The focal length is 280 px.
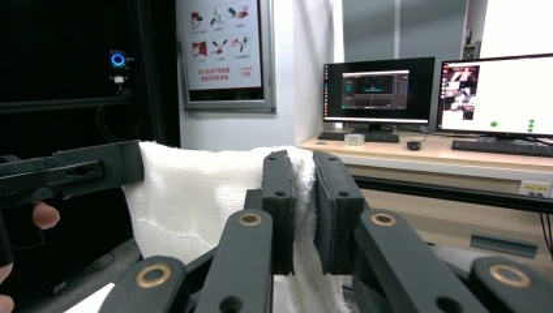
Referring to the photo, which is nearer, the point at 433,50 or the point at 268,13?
the point at 268,13

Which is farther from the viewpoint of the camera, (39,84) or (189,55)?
(189,55)

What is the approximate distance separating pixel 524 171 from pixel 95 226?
2.07 metres

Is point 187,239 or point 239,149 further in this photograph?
point 239,149

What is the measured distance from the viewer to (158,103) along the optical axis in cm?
151.1

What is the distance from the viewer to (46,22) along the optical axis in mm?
1174

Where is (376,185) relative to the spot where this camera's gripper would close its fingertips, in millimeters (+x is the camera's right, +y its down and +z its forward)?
(352, 100, 907)

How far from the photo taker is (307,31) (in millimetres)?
1489

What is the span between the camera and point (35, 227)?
0.17 m

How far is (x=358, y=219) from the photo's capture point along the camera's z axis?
0.256ft

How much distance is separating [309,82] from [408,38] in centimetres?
65.6

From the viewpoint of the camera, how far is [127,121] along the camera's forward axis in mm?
1529

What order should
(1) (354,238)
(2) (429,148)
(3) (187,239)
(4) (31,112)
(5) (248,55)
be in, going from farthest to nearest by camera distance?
(5) (248,55) → (2) (429,148) → (4) (31,112) → (3) (187,239) → (1) (354,238)

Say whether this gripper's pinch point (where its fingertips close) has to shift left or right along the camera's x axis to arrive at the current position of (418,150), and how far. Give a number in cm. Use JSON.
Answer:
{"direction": "right", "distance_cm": 65.4}

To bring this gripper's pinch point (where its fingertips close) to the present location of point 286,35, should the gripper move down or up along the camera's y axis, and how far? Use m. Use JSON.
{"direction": "up", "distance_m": 0.589}

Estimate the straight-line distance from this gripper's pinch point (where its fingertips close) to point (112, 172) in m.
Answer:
0.11

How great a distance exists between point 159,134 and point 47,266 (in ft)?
2.83

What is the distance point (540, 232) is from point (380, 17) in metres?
1.35

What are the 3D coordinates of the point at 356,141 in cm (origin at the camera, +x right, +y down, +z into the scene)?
(42.1, -7.7, 147.8)

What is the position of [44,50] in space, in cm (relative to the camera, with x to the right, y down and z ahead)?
(-96.8, -44.5, 117.9)

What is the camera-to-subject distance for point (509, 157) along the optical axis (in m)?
1.18

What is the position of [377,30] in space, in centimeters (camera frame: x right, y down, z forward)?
(62.1, -76.8, 172.4)

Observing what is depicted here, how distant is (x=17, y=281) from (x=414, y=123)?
2138mm

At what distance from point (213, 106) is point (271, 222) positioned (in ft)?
5.43

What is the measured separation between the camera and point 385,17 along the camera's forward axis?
5.524 ft

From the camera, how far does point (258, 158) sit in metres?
0.12

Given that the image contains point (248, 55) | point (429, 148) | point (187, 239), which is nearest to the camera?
point (187, 239)
